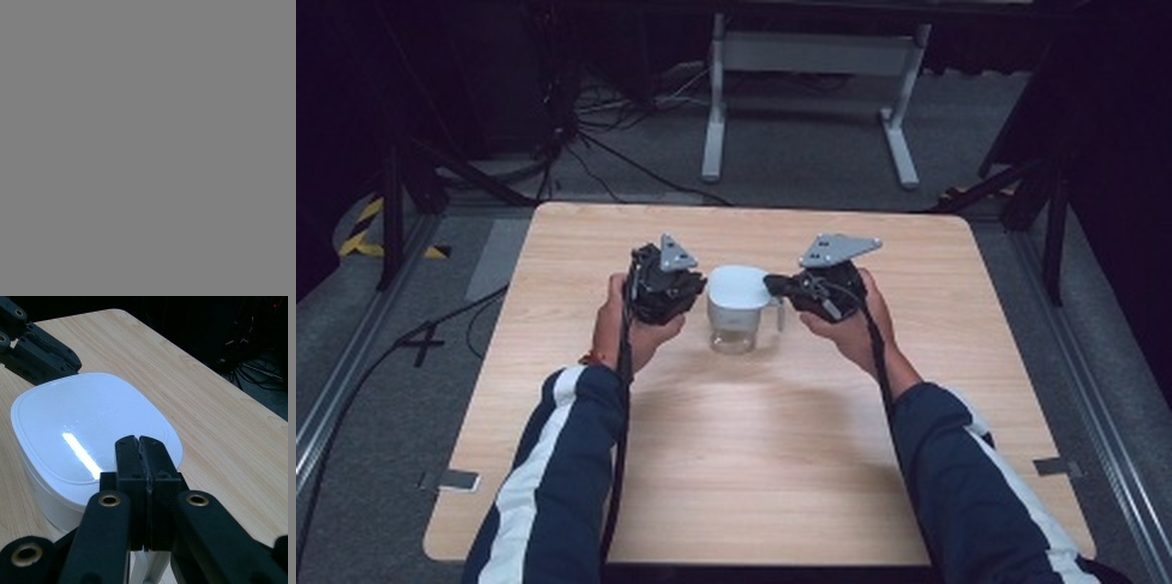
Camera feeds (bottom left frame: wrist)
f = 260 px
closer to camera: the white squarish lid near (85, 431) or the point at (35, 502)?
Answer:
white squarish lid near (85, 431)
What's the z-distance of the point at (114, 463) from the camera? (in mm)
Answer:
98
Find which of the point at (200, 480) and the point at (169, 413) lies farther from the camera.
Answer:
point at (169, 413)
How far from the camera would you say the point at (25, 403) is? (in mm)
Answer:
116
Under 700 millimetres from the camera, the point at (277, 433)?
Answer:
Yes.
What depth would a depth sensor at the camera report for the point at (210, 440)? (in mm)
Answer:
309
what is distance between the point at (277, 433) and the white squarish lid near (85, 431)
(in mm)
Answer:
294
